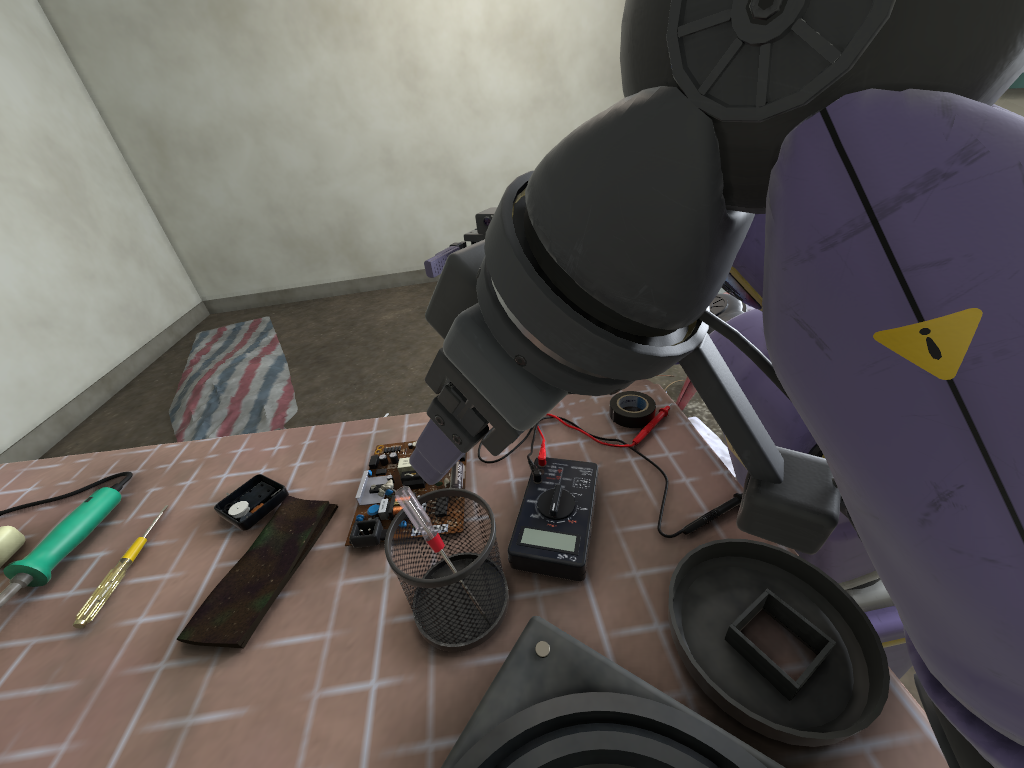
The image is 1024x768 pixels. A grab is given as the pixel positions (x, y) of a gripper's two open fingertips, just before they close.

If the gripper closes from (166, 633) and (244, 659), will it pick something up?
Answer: No

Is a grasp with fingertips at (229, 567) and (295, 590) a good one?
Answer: Yes

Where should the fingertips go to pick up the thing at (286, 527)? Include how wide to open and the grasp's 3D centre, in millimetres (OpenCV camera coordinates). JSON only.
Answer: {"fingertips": [[235, 559], [306, 569]], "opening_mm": 82, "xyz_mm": [-238, 178, 408]}

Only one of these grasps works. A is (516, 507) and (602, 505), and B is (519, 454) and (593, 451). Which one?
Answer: A

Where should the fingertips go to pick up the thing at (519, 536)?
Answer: [[515, 503], [603, 514]]

